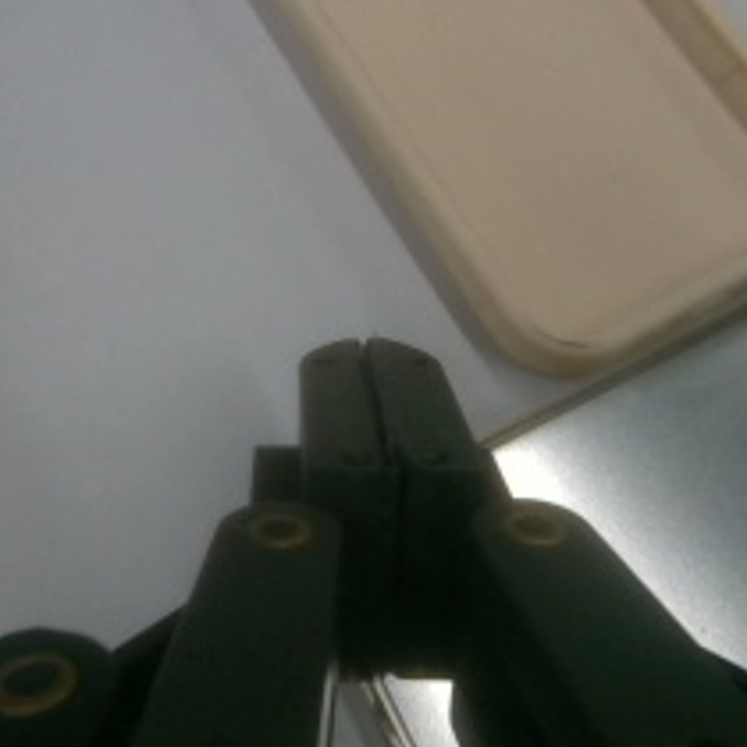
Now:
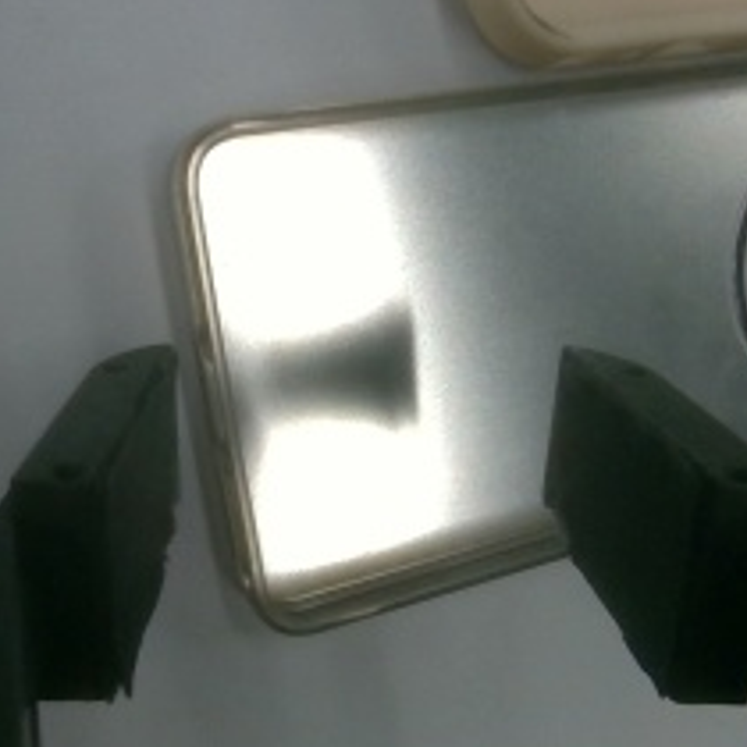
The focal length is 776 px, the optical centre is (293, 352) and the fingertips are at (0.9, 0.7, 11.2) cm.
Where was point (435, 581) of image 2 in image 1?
out of view
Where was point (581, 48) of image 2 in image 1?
[612, 347]
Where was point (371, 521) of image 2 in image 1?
out of view
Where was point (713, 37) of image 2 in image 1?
[728, 286]
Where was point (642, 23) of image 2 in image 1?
[656, 304]
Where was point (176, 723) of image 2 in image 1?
out of view
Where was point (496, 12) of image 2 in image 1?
[529, 348]
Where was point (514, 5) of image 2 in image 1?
[539, 340]
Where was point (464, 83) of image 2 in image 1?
[532, 407]
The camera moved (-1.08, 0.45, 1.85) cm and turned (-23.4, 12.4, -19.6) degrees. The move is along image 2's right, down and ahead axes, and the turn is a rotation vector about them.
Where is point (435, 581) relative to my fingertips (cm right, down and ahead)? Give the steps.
In image 1: out of view, so can't triangulate
Depth by eye ≈ 13.6 cm
Right of the camera = (x - centre x) × depth / focal length = (435 - 293) × 13.6 / 776 = 2.5 cm
Down from the camera = (y - centre y) × depth / focal length = (581 - 352) × 13.6 / 776 = 4.0 cm
From the fingertips = (right, down, depth) - fingertips = (2.5, 4.0, 13.6) - (0.9, 0.7, 11.2) = (1.6, 3.3, 2.4) cm
If I closed now, would that point be between the fingertips? no
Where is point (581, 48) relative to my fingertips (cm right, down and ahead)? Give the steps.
In image 1: (612, 347)
Lens distortion: small
With the camera's turn undone = (612, 347) rotated by (23.4, -12.4, 19.6) degrees = (481, 111)
Disparity in x = 481 - 581 = -100 px
Pixels from centre = 481 - 293 = 188 px
Depth = (focal length × move right - pixels from centre × move ahead) / disparity = (776 × (-1.08) - 188 × 1.85) / (-100) = (-838.08 - 347.8) / (-100) = -1185.88 / (-100) = 11.9 cm
Right of the camera = (x - centre x) × depth / focal length = (581 - 293) × 11.9 / 776 = 4.4 cm
Down from the camera = (y - centre y) × depth / focal length = (48 - 352) × 11.9 / 776 = -4.7 cm
From the fingertips = (right, down, depth) - fingertips = (4.4, -4.7, 11.9) - (0.9, 0.7, 11.2) = (3.5, -5.4, 0.7) cm
If I closed now, would that point be between the fingertips? no
